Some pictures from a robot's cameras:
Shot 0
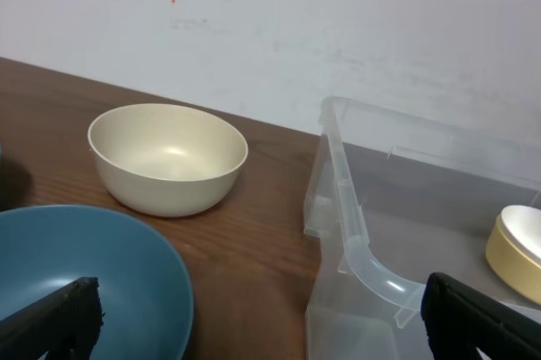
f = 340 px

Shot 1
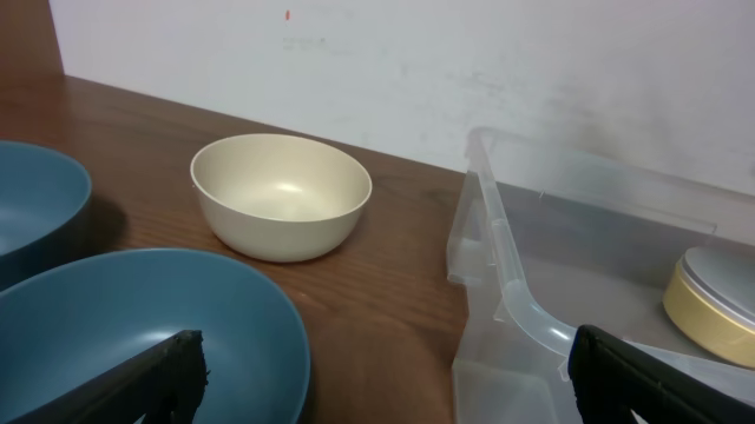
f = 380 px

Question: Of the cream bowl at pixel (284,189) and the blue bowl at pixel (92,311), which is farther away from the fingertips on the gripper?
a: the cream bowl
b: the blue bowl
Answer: a

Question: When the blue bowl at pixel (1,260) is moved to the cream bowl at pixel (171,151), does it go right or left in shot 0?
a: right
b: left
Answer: a

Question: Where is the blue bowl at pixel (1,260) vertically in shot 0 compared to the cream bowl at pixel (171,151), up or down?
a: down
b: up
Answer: a

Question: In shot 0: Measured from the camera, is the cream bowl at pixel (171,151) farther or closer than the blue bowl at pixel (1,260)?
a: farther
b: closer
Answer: a

